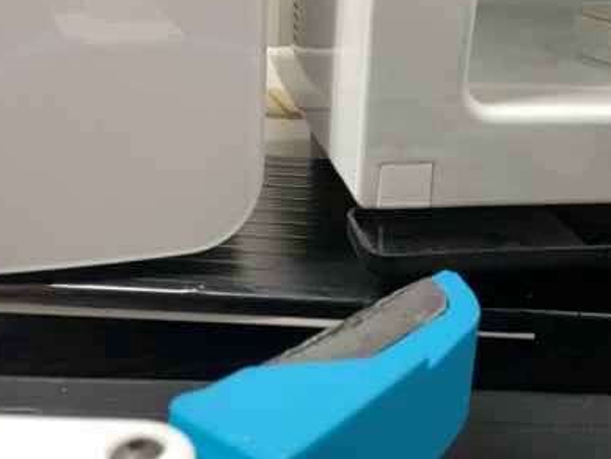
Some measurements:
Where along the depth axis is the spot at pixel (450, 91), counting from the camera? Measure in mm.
about 224mm
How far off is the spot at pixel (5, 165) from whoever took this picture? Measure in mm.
about 241mm
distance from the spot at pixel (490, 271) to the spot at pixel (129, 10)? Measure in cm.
about 14.7cm
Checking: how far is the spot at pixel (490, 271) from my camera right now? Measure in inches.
about 9.7in
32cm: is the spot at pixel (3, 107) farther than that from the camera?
no
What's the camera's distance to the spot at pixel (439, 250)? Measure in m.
about 0.243m
